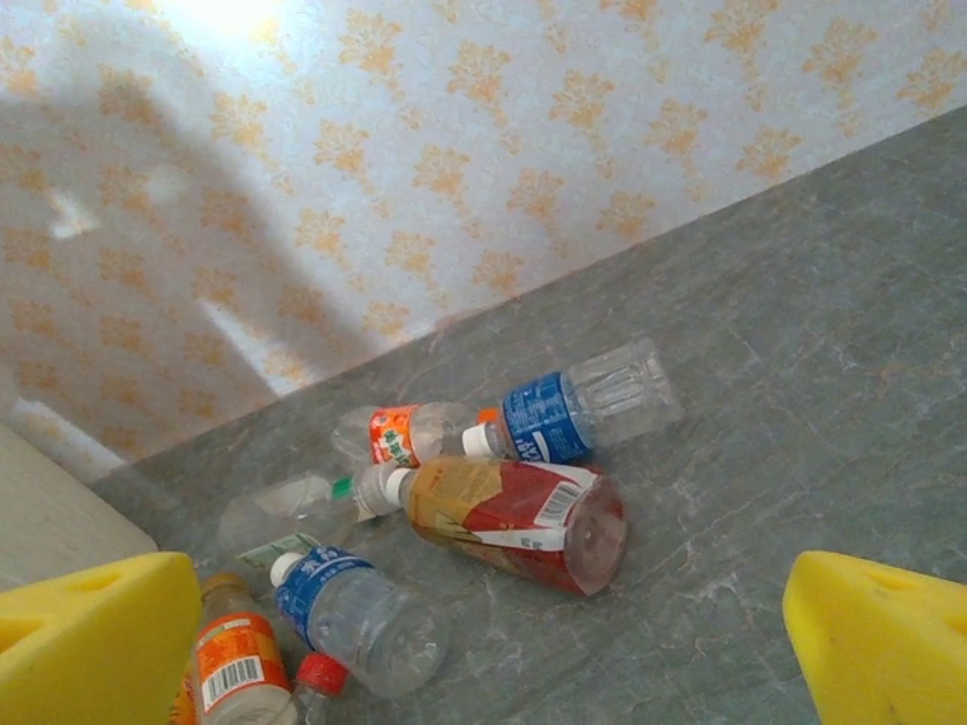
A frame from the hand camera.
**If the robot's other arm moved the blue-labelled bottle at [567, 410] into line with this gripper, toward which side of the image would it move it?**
left

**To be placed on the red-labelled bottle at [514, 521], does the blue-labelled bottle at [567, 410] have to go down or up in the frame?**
down

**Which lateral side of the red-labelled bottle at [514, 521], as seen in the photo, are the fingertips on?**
left

